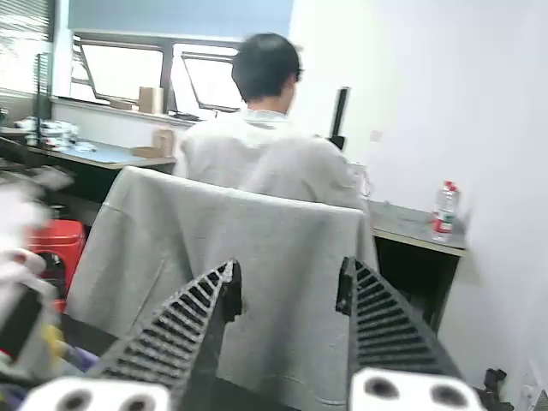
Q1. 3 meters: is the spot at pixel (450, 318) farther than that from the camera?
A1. Nope.

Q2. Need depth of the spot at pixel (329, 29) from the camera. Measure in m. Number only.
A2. 2.010

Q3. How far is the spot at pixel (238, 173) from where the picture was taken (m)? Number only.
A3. 0.765

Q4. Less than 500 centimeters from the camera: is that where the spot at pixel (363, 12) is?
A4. Yep.

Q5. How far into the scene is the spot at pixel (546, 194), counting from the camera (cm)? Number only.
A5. 114.9

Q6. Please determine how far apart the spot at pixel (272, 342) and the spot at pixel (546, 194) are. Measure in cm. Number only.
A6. 99.4

